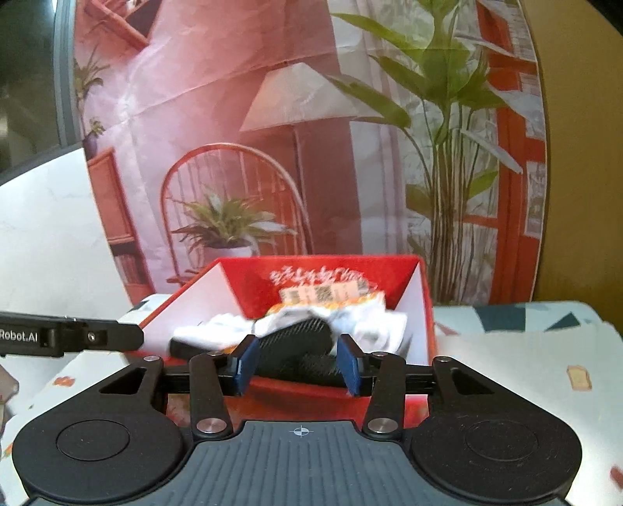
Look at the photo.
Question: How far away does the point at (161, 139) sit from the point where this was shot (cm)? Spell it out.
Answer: sixty-four centimetres

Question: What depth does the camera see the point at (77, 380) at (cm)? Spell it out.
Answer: thirty-nine centimetres

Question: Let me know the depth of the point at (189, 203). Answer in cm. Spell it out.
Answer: seventy centimetres

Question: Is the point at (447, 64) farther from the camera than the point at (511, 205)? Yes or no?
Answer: no

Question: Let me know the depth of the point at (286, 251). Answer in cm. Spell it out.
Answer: sixty-seven centimetres

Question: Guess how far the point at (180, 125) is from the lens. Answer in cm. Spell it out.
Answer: sixty centimetres

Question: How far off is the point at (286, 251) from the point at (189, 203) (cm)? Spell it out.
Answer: twenty-nine centimetres

